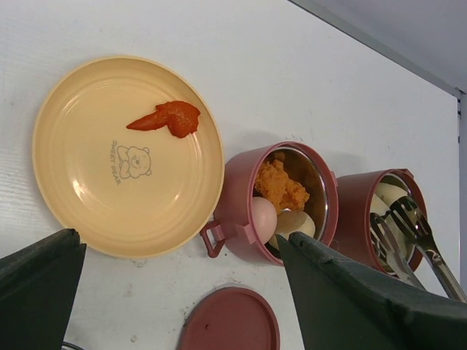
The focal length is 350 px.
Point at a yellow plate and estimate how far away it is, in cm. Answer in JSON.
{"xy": [131, 181], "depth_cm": 36.1}
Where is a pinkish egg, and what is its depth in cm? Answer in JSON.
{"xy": [264, 214], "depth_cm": 40.0}
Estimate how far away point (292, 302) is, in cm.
47.7
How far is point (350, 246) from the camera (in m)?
0.428
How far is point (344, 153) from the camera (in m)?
0.557
